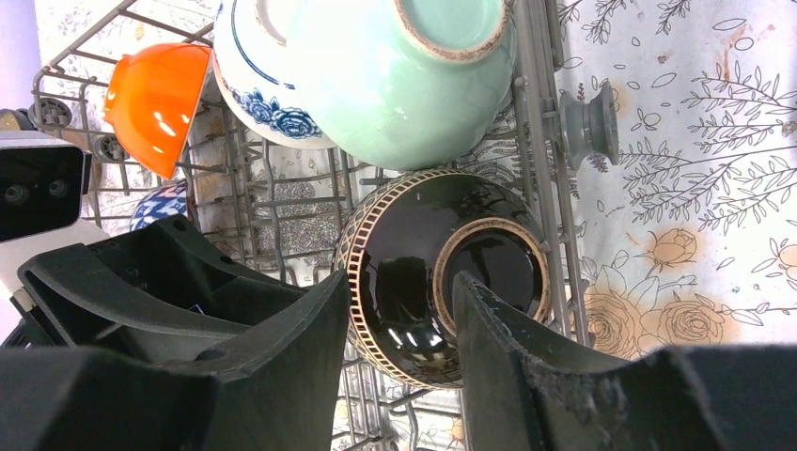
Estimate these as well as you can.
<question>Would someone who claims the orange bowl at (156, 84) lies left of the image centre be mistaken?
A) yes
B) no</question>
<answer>B)</answer>
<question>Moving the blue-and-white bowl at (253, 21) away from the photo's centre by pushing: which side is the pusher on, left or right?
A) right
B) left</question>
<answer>A)</answer>
